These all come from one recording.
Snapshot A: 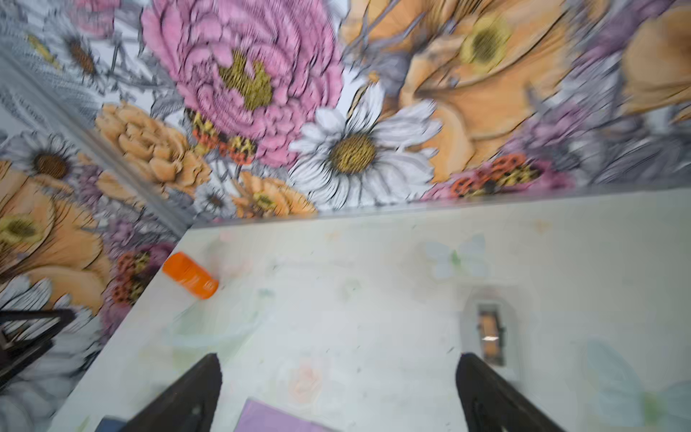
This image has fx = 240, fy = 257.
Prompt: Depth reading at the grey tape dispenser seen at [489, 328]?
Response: 28.8 centimetres

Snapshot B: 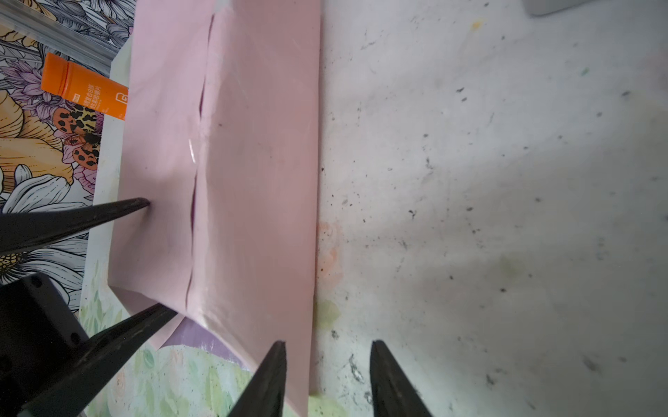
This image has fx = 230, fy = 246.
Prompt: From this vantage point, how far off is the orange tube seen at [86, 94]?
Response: 35.6 centimetres

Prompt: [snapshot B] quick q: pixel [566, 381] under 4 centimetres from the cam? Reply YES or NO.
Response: NO

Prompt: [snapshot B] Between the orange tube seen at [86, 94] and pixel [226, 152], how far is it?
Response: 43.0 centimetres

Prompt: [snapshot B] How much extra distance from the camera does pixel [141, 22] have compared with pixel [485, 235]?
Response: 6.8 centimetres

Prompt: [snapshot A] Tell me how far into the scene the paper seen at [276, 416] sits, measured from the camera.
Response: 35.6 centimetres

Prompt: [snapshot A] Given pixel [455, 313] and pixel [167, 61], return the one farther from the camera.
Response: Pixel [167, 61]

